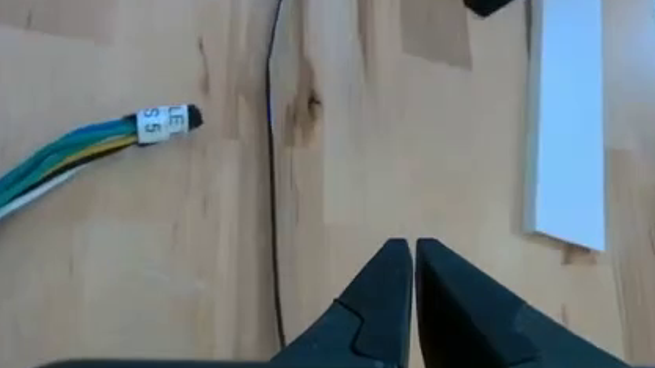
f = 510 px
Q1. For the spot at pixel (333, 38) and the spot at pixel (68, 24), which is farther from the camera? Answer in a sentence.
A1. Between the spot at pixel (333, 38) and the spot at pixel (68, 24), the object deeper in the scene is the spot at pixel (333, 38).

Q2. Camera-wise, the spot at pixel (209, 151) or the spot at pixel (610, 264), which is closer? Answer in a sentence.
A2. Between the spot at pixel (209, 151) and the spot at pixel (610, 264), the one that comes first in depth is the spot at pixel (209, 151).

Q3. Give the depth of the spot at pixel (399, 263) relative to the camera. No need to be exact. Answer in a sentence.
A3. The estimated depth of the spot at pixel (399, 263) from the camera is 9 centimetres.

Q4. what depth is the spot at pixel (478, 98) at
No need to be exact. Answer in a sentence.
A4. From the viewpoint of this photo, the spot at pixel (478, 98) is 27 centimetres away.

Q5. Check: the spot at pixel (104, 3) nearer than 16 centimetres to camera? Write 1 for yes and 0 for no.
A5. 0

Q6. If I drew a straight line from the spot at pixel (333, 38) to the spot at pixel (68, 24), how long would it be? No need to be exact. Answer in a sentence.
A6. distance from the spot at pixel (333, 38) to the spot at pixel (68, 24) is roughly 11 centimetres

